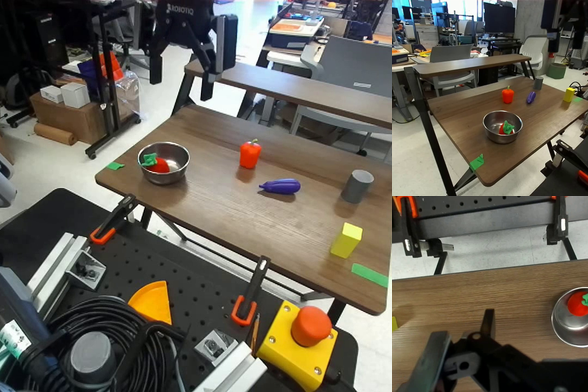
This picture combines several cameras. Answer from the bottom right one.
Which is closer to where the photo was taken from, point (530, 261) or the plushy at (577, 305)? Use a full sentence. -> Of point (530, 261) and the plushy at (577, 305), nearest the camera position is the plushy at (577, 305).
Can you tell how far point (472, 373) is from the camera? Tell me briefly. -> The scene depth at point (472, 373) is 11.6 centimeters.
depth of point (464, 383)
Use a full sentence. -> From where the picture was taken, point (464, 383) is about 48.9 centimeters away.
